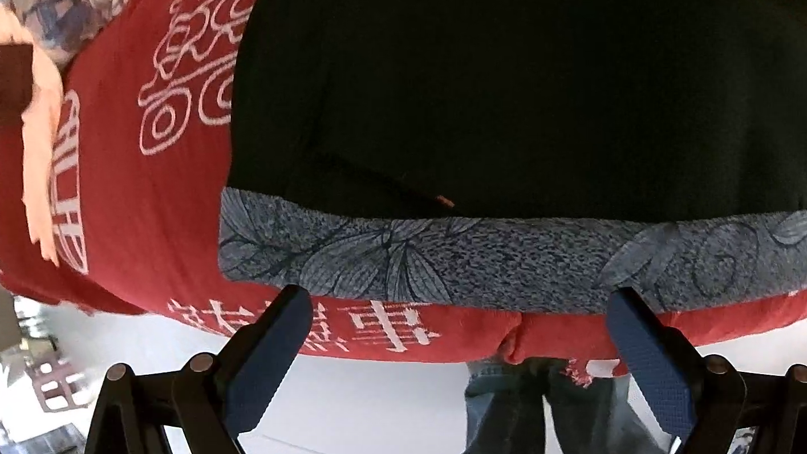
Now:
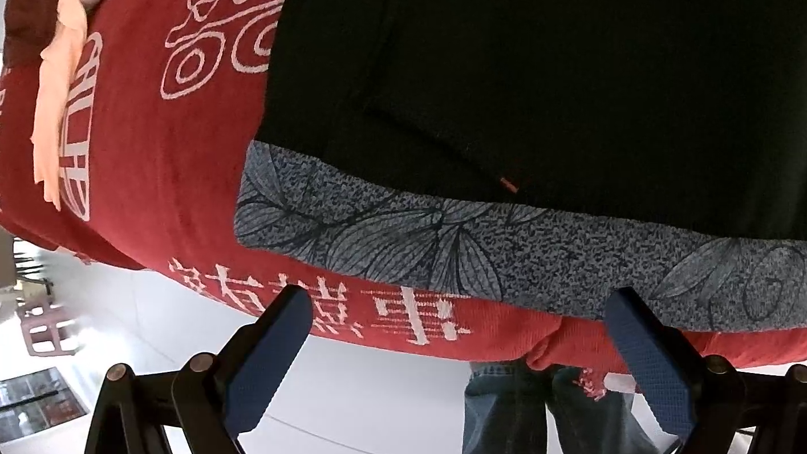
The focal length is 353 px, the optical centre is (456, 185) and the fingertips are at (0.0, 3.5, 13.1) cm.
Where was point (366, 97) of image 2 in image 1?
[312, 142]
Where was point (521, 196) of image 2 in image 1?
[457, 209]
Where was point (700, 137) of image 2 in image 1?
[623, 132]
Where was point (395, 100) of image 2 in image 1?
[337, 140]
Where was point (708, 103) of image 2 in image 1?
[629, 98]
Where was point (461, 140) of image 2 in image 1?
[396, 169]
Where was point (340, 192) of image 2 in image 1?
[302, 224]
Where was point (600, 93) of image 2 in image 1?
[519, 106]
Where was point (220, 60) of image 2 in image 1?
[189, 115]
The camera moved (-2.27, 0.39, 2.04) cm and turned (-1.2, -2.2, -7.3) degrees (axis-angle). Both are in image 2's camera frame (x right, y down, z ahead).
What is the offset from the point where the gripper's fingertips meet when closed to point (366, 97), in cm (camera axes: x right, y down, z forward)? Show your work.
In image 1: (312, 142)
Lens distortion: too large to triangulate
Depth ≈ 15.5 cm
Right of the camera ≈ -4.2 cm
Down from the camera ≈ -4.0 cm
From the fingertips = (right, down, depth) - fingertips = (-4.2, -4.0, 15.5) - (0.0, 3.5, 13.1) = (-4.2, -7.5, 2.4) cm
Between the fingers? no
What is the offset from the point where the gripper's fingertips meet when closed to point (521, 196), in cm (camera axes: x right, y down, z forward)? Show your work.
In image 1: (457, 209)
Lens distortion: small
Corrected for the turn = (457, 209) rotated by (1.2, 2.2, 7.3) degrees = (468, 202)
Shift in x = 468 - 521 = -53 px
Pixels from centre = 468 - 456 = 12 px
Depth = (focal length · move right - pixels from centre · move ahead) / shift = (353 · (-2.27) - 12 · 2.04) / (-53) = (-801.31 - 24.48) / (-53) = -825.79 / (-53) = 15.6 cm
Right of the camera = (x - centre x) · depth / focal length = (521 - 456) · 15.6 / 353 = 2.9 cm
Down from the camera = (y - centre y) · depth / focal length = (196 - 185) · 15.6 / 353 = 0.5 cm
From the fingertips = (right, down, depth) - fingertips = (2.9, 0.5, 15.6) - (0.0, 3.5, 13.1) = (2.9, -3.0, 2.5) cm
Between the fingers? no
